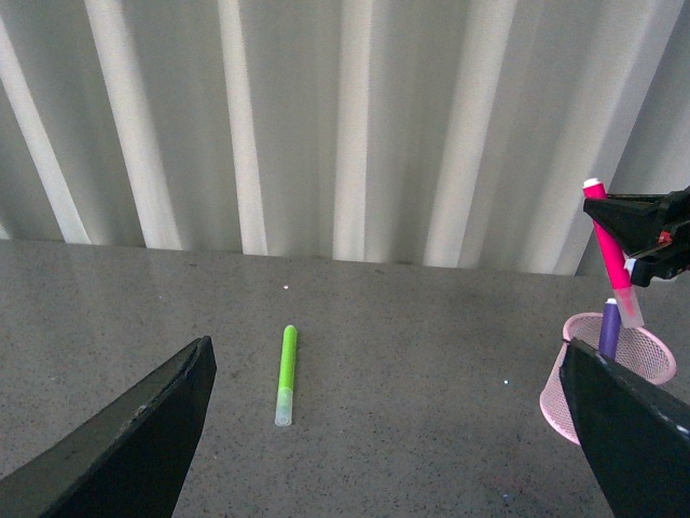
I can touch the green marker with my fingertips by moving 6.9 cm left, 25.9 cm down and 24.9 cm forward.
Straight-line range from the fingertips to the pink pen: 34.5 cm.
